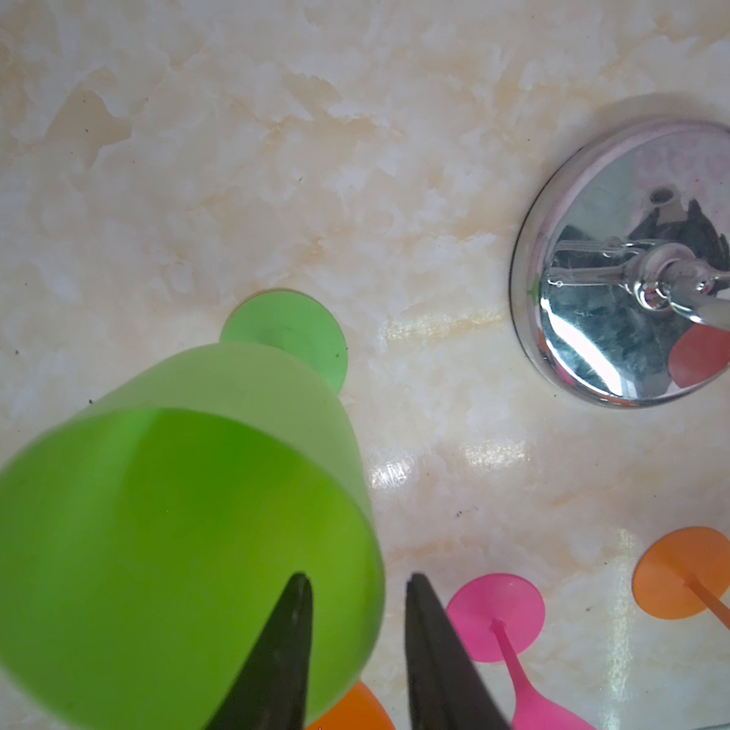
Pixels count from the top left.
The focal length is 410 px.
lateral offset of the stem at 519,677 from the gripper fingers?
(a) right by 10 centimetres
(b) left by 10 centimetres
(a)
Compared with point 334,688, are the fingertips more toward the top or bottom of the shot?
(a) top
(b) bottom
(a)
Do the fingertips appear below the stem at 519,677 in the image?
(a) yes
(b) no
(b)
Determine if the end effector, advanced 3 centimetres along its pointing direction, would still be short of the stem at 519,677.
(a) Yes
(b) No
(a)
